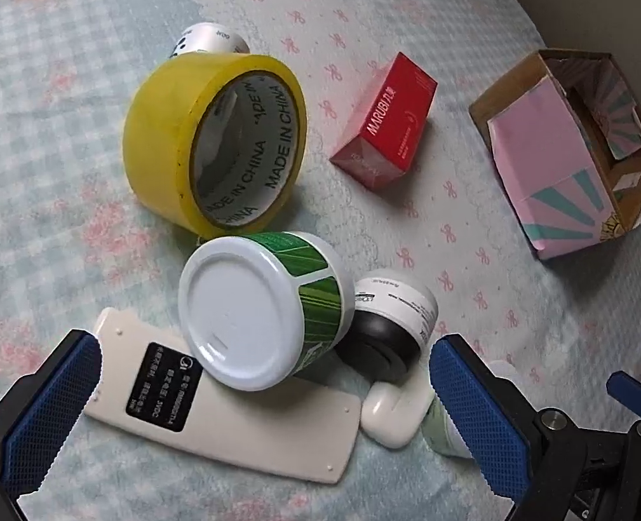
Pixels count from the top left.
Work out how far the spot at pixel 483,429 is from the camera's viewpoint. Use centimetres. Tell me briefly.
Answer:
The z-distance from the camera to the spot at pixel 483,429 is 8.6 centimetres.
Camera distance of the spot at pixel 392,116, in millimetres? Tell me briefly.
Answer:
The camera sees the spot at pixel 392,116 at a depth of 250 millimetres.
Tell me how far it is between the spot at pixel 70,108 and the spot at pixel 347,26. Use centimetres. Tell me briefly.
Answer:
The distance from the spot at pixel 70,108 to the spot at pixel 347,26 is 24.5 centimetres.
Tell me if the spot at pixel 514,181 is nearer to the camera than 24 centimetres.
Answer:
no
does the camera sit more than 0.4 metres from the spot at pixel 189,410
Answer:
no
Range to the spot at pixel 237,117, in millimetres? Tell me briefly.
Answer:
Looking through the camera, the spot at pixel 237,117 is about 224 millimetres away.
